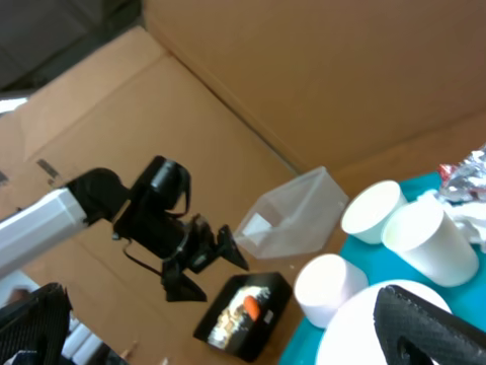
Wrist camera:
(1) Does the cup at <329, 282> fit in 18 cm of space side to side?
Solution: yes
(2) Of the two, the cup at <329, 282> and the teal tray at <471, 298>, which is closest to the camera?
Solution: the teal tray
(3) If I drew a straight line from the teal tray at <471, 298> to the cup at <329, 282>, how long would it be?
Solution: about 7.0 in
